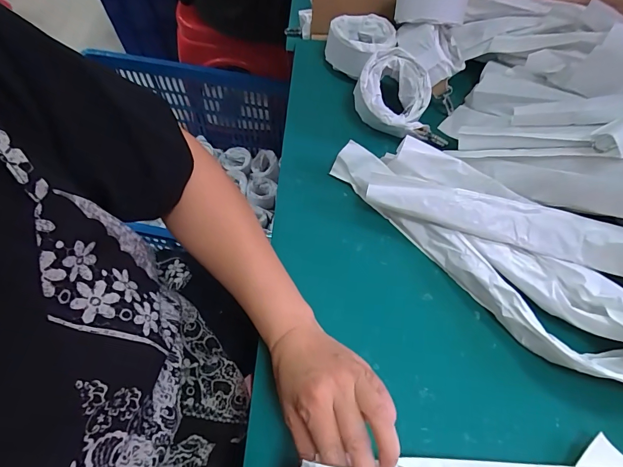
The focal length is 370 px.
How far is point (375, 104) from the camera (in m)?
0.45
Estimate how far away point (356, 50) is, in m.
0.48
